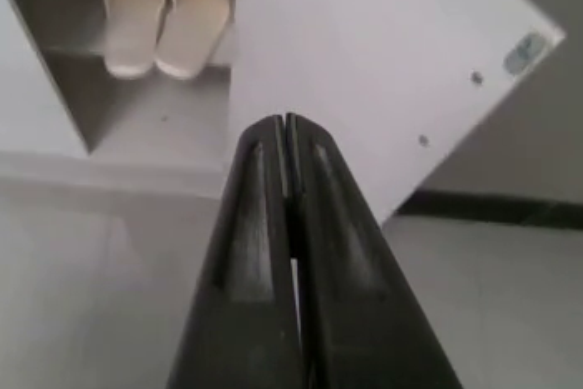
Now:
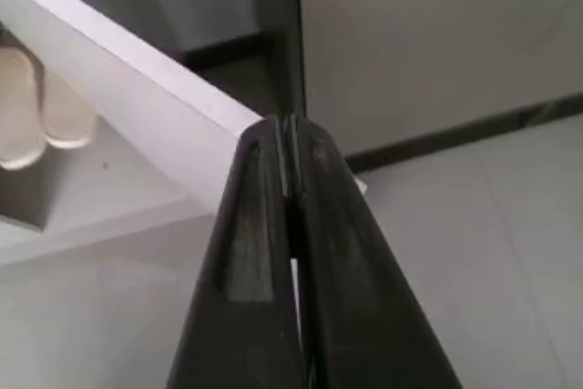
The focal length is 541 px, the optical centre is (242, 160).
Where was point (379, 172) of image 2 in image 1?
[391, 218]
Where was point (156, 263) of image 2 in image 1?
[164, 228]
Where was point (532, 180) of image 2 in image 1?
[509, 273]
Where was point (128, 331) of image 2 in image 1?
[116, 279]
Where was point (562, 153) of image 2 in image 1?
[540, 259]
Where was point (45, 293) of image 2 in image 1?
[53, 219]
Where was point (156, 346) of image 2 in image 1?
[137, 302]
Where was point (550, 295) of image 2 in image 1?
[497, 376]
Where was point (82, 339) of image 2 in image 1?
[70, 272]
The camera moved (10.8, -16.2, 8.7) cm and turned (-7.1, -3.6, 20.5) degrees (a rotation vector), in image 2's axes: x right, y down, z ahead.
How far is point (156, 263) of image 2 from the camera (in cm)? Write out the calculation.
Same point in image 1: (164, 228)
Lens distortion: small
Without the rotation = (164, 228) rotated by (7.1, 3.6, -20.5) degrees = (215, 178)
Disparity in y = 178 - 263 = -85 px
Pixels from centre = 178 - 160 = 18 px
Depth = (focal length * move down - pixels from centre * move ahead) / disparity = (541 * (-16.2) - 18 * 8.7) / (-85) = (-8764.2 - 156.6) / (-85) = -8920.8 / (-85) = 105.0 cm
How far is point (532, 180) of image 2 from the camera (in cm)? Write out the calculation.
Same point in image 1: (509, 273)
Lens distortion: small
Without the rotation = (509, 273) rotated by (7.1, 3.6, -20.5) degrees = (562, 100)
Disparity in y = 100 - 180 = -80 px
Pixels from centre = 100 - 160 = -60 px
Depth = (focal length * move down - pixels from centre * move ahead) / disparity = (541 * (-16.2) - (-60) * 8.7) / (-80) = (-8764.2 - (-522)) / (-80) = -8242.2 / (-80) = 103.0 cm
